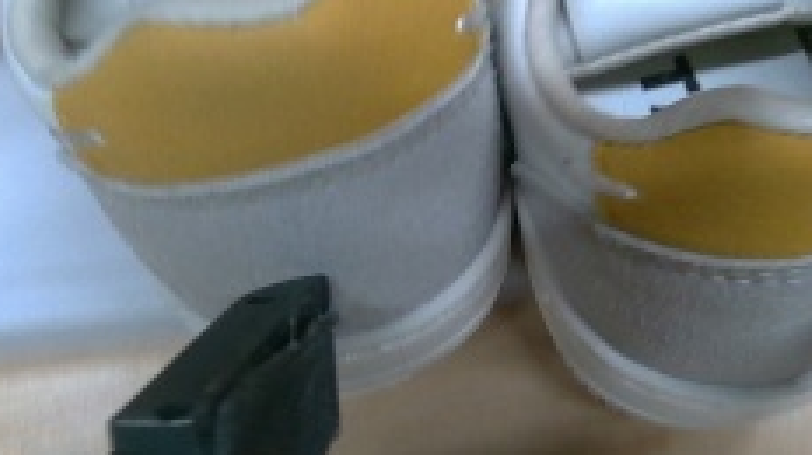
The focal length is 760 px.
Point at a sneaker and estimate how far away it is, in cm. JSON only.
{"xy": [246, 29], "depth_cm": 6.5}
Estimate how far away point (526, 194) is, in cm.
9.8
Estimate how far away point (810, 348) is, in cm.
9.6
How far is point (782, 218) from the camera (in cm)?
9.1
